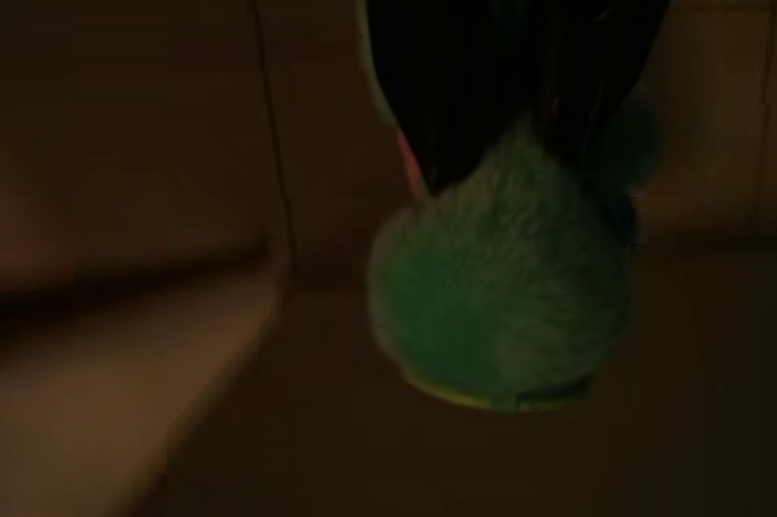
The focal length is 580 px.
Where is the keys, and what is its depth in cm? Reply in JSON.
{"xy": [497, 283], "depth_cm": 8.7}
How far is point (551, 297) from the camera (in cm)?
8.4
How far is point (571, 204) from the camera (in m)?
0.080
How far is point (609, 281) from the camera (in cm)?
8.0
